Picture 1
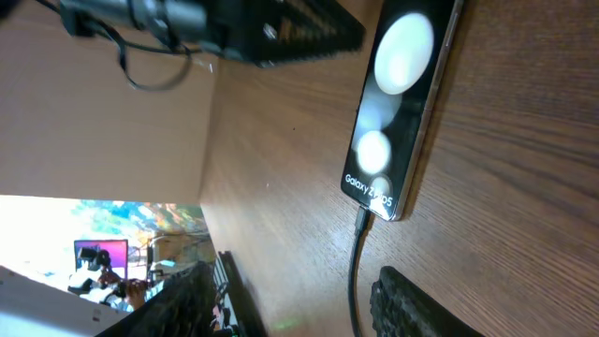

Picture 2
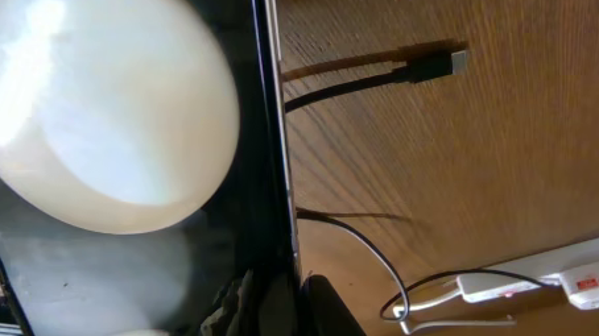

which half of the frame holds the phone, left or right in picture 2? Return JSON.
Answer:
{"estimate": "left"}
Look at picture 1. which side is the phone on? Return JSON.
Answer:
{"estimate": "right"}
